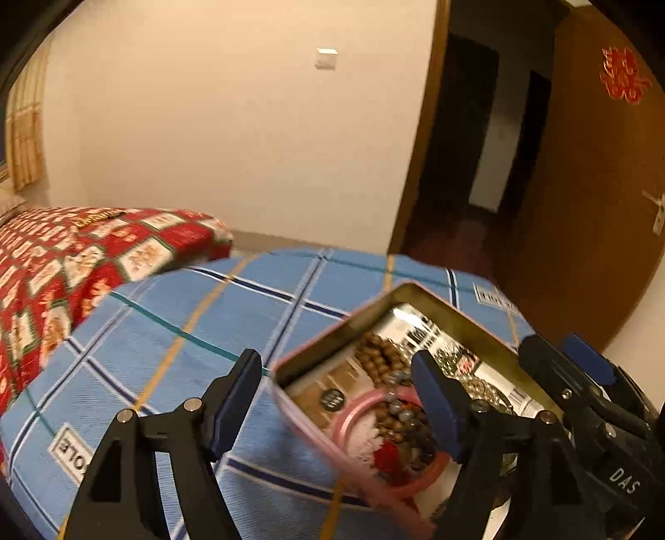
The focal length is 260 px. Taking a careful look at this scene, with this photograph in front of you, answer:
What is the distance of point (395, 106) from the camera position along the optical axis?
0.882m

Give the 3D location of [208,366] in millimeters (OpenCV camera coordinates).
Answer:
(-99, 62, 176)

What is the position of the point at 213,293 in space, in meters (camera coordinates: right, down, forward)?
(-0.118, 0.007, 0.228)

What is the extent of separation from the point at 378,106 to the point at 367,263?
0.966 m

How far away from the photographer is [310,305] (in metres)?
0.239

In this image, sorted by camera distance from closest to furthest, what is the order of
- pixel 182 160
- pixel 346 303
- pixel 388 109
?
pixel 346 303 → pixel 388 109 → pixel 182 160

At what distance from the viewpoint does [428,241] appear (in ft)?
6.155

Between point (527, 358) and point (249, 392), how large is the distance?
0.131 m

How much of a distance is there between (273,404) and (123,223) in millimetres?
460

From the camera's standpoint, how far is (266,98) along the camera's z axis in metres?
0.899

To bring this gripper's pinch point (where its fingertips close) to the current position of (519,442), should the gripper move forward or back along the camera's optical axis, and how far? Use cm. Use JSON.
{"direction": "back", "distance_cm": 7.6}

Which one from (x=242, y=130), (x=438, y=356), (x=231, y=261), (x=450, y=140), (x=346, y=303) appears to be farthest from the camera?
(x=450, y=140)

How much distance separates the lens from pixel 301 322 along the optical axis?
22.3 centimetres

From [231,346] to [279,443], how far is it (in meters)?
0.088

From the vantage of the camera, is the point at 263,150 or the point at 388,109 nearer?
the point at 388,109

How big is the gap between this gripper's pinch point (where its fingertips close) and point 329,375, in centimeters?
6.4

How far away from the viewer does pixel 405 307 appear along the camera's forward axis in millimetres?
233

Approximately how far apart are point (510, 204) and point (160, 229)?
10.669 feet

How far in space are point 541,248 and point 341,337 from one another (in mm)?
1366

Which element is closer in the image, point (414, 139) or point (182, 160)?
point (414, 139)

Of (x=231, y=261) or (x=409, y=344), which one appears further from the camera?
(x=231, y=261)

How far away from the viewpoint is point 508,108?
5.741 feet

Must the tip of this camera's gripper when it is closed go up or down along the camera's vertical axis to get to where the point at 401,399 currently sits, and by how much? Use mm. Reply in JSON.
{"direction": "down", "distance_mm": 39}

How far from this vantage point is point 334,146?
1.030m

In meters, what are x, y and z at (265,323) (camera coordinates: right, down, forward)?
(-0.061, 0.032, 0.215)

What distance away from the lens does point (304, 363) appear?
169 millimetres

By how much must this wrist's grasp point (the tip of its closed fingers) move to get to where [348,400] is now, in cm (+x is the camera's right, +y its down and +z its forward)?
(1.0, 4.8, 4.2)
